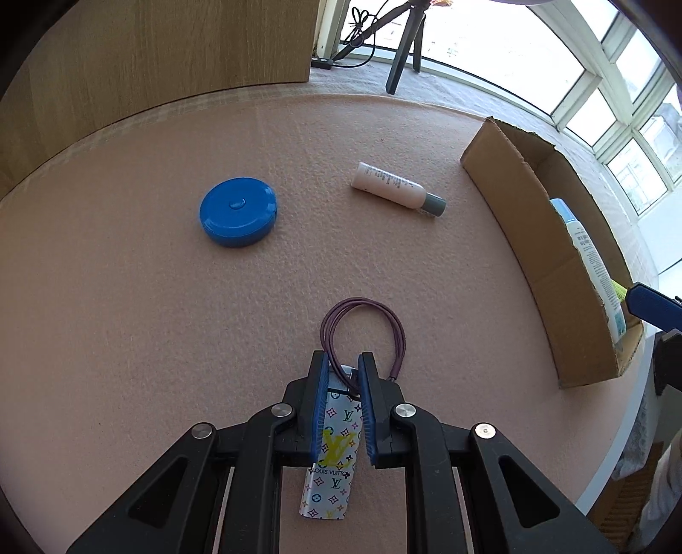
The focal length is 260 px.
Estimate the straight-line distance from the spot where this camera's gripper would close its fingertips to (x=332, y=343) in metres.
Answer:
0.010

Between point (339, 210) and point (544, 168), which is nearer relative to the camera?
point (339, 210)

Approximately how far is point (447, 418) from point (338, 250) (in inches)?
4.88

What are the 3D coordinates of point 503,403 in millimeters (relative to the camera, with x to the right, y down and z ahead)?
(111, 78, 145)

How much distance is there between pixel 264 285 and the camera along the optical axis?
0.472 ft

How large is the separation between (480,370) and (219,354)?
0.524 ft

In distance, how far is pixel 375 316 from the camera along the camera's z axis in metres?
0.151

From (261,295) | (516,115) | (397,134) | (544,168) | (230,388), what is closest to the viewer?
(230,388)

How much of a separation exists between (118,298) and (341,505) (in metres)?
0.172

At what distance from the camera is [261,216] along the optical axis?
0.146 m

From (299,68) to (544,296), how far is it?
1.193 ft

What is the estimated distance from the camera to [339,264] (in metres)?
0.159

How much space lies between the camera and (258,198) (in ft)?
0.493

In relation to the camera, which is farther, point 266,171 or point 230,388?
point 266,171

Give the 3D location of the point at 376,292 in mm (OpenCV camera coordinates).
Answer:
(20, 1, 157)

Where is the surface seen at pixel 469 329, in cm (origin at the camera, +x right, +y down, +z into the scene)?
(8.5, 2.6, 16.1)

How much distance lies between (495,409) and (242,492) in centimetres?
16.5

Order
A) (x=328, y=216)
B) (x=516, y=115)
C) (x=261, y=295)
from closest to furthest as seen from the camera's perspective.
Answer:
1. (x=261, y=295)
2. (x=328, y=216)
3. (x=516, y=115)

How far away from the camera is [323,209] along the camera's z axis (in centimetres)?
17.3

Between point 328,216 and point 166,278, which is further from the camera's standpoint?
point 328,216

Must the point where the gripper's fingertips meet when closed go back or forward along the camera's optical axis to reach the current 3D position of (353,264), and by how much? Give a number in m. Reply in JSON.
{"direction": "forward", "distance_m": 0.030}

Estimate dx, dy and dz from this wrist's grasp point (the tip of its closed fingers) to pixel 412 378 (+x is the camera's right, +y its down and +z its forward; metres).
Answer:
(0.040, 0.015, 0.010)

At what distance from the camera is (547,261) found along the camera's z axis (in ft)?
0.540

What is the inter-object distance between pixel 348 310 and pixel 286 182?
0.104 meters

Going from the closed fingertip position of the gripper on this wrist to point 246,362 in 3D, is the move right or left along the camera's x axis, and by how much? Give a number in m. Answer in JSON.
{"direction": "left", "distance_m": 0.050}

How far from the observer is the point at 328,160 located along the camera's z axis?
19.4 centimetres

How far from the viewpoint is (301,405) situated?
81 mm
